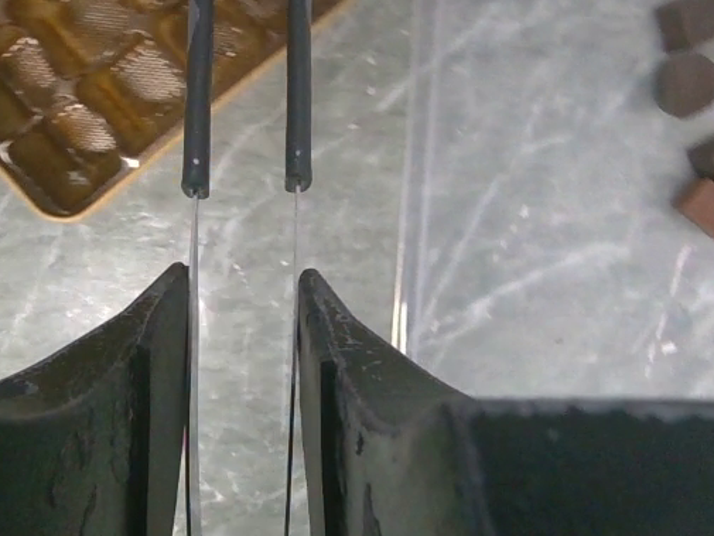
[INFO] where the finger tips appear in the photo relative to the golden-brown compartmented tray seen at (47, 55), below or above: below
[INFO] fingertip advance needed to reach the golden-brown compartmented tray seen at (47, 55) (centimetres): 14.5
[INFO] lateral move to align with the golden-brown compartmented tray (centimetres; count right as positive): -9.7
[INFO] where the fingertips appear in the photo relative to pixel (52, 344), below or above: above
